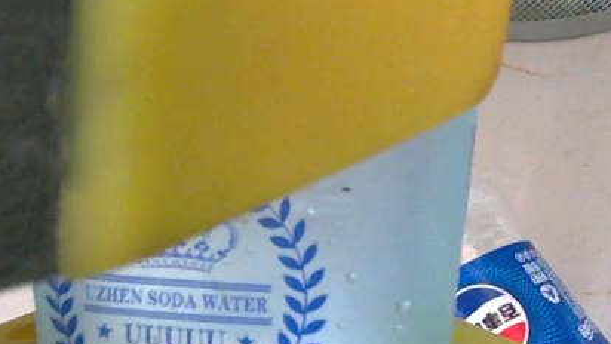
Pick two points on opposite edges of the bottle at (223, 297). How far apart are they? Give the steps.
True size: about 4.0 cm
Edges: (36, 297), (451, 297)
Apparent size = 451 - 36 = 415 px
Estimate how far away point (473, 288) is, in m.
0.200
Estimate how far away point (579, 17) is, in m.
0.285
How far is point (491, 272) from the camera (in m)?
0.200
